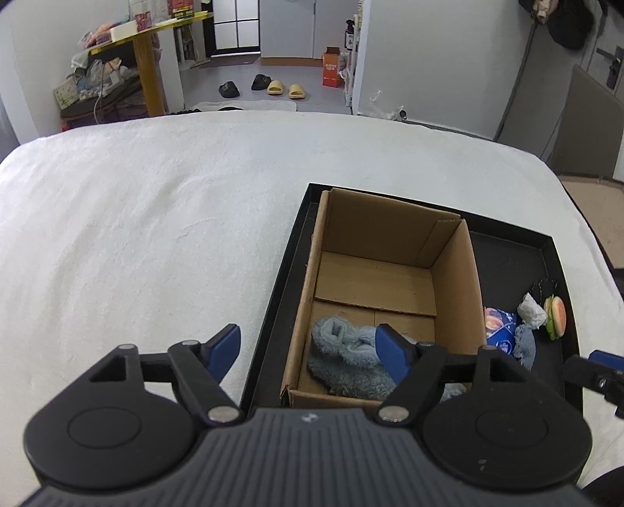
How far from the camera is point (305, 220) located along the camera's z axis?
341 millimetres

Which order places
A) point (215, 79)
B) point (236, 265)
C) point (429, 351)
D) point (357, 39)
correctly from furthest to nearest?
point (215, 79)
point (357, 39)
point (236, 265)
point (429, 351)

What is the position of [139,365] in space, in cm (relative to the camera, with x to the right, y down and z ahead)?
(-5.3, 3.2, 7.5)

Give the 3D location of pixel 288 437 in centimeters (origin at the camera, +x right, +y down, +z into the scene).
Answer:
(-0.4, 3.6, 5.2)

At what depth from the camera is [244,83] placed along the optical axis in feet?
5.412

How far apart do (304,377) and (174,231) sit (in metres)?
0.243

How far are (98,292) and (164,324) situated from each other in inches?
4.26

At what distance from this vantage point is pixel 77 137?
522 millimetres

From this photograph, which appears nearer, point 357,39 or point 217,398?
point 217,398

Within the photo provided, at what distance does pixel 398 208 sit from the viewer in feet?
0.810

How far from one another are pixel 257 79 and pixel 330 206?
1.693 meters

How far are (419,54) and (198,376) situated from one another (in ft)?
4.702

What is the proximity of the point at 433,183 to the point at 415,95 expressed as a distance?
1039 millimetres

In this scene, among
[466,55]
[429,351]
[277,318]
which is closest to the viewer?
[429,351]

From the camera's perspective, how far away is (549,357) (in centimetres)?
23.5

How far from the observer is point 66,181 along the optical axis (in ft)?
1.357

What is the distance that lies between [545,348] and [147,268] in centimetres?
47.3

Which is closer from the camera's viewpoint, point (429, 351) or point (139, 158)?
point (429, 351)

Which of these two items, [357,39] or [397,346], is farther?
[357,39]

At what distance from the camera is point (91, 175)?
42.0 centimetres

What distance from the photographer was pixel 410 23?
0.884 meters

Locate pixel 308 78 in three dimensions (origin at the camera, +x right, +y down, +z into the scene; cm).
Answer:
(-0.6, -124.1, 169.8)

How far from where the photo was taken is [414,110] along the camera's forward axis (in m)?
1.219
